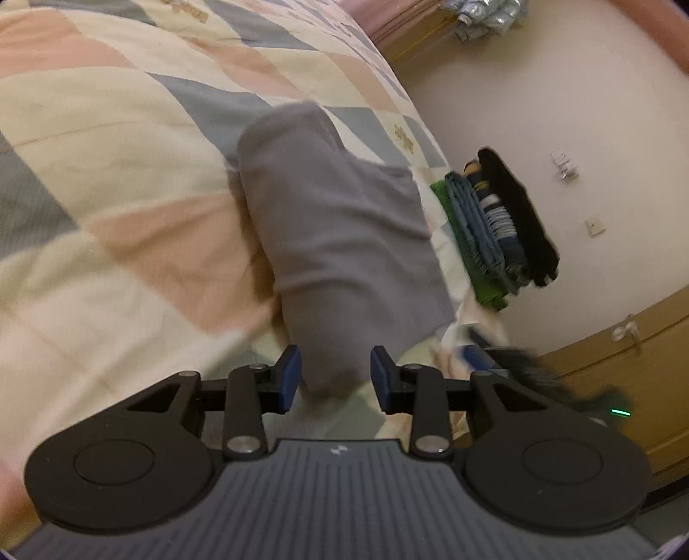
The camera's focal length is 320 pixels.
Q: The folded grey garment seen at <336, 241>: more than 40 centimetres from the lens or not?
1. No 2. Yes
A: 1.
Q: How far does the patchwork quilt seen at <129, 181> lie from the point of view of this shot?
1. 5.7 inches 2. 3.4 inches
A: 1.
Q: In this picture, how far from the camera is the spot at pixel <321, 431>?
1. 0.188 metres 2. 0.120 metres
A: 1.
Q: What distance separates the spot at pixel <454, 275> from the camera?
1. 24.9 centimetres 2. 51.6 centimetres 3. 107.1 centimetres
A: 2.
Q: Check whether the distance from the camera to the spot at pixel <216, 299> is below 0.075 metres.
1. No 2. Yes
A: 1.
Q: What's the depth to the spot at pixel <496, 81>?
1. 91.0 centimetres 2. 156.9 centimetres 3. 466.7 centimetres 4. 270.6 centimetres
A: 2.
